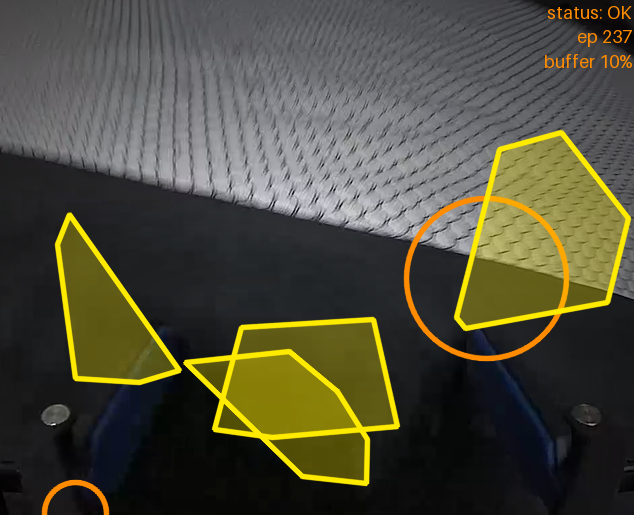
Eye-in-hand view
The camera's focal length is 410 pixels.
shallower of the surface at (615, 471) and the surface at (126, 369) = the surface at (615, 471)
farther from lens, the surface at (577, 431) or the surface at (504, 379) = the surface at (504, 379)
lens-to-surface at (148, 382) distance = 91 millimetres
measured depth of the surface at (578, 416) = 71 millimetres
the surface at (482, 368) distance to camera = 103 millimetres
